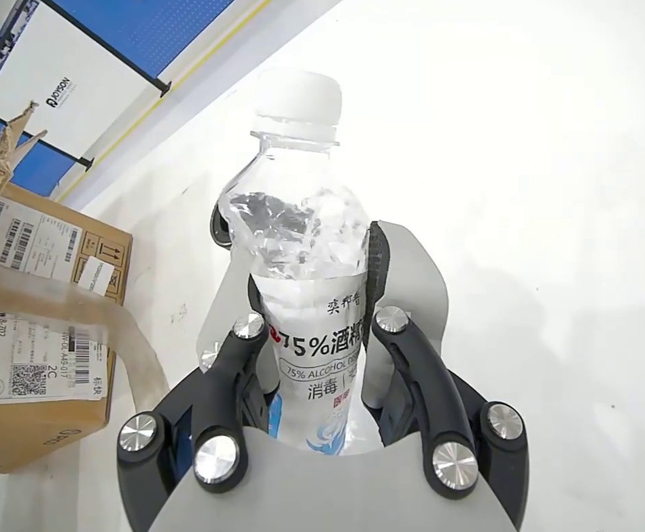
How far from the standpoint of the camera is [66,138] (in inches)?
126.52

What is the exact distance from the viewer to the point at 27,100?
111.04 inches

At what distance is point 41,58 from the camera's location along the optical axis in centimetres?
252.8

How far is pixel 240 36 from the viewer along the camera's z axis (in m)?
2.306

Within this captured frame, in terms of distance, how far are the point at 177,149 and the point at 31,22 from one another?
3126 mm

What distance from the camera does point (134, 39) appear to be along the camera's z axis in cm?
250.8

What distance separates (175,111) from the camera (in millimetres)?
2513

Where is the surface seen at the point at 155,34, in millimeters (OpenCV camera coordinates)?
(-1344, -1824, 2497)

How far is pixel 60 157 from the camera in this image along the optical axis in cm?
341.0

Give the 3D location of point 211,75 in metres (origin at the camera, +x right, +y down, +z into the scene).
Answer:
(-0.840, -1.392, 2.352)

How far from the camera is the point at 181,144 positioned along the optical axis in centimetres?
48.4

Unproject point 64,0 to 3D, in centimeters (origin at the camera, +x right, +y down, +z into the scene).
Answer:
(-188.4, -190.8, 219.8)

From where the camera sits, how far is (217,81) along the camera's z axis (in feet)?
7.360

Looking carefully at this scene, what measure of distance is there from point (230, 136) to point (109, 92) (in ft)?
10.976
